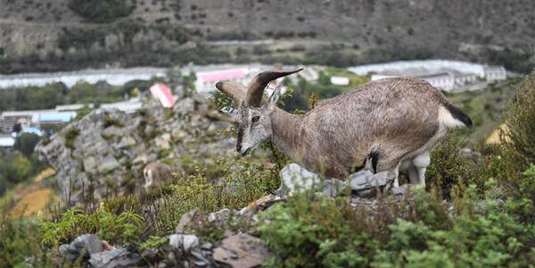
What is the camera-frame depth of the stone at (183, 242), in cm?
692.2
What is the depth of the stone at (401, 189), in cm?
803.1
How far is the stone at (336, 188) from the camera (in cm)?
765.6
